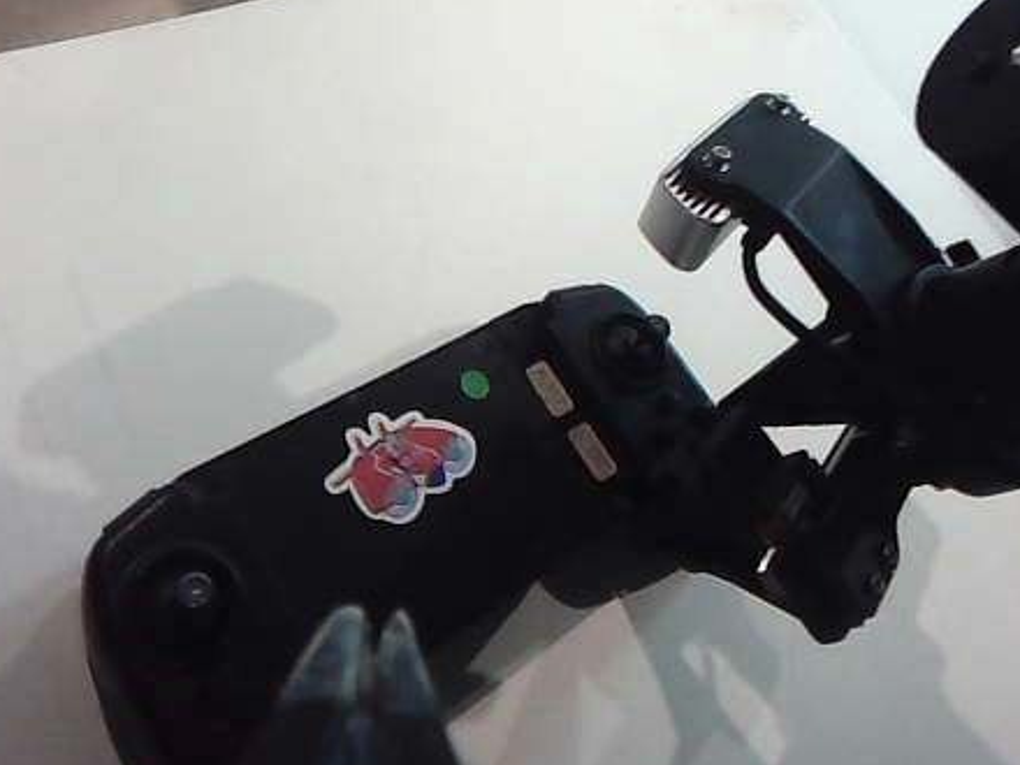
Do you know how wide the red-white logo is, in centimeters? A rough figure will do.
4
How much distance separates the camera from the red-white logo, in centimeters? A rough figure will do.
33
